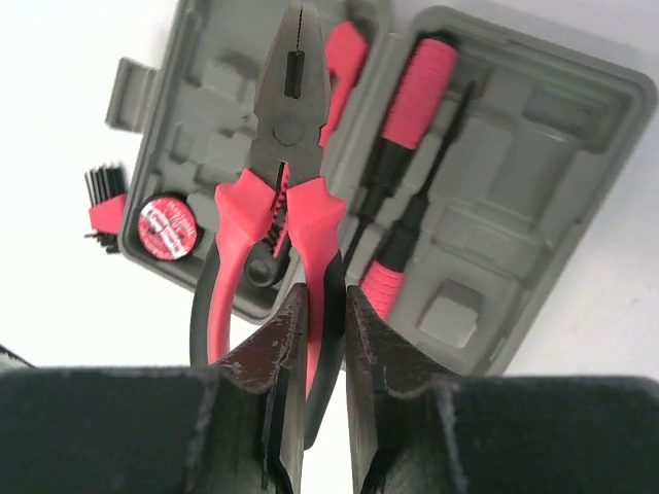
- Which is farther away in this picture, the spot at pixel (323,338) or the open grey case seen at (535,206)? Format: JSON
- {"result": "open grey case seen at (535,206)"}
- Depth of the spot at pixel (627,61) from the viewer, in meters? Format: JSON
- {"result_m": 0.197}
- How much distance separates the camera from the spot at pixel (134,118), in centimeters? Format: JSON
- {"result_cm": 24.0}
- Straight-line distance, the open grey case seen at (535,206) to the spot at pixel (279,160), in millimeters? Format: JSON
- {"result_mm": 141}
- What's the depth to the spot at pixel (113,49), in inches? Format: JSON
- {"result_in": 10.6}
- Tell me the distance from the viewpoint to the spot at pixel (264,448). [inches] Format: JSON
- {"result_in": 2.2}
